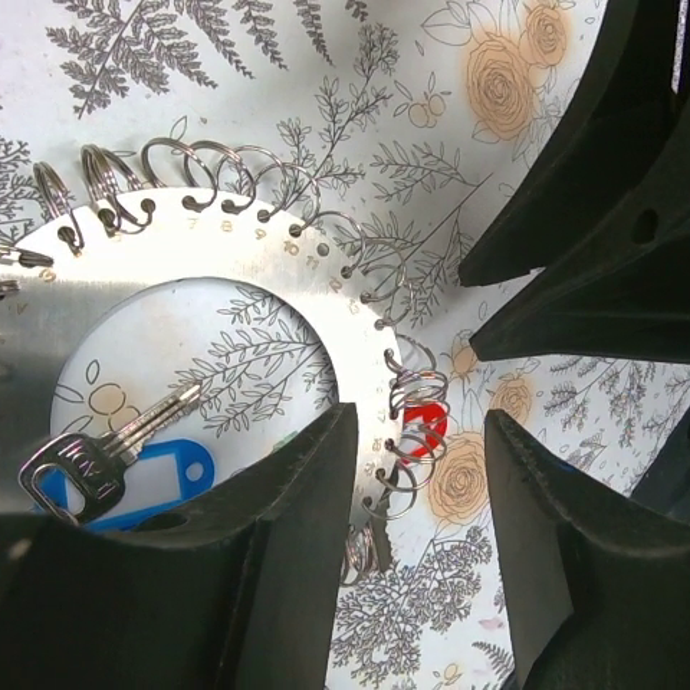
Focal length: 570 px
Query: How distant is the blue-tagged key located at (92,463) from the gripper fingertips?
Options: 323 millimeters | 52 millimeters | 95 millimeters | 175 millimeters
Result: 95 millimeters
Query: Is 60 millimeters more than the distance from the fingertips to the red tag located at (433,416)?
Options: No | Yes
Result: No
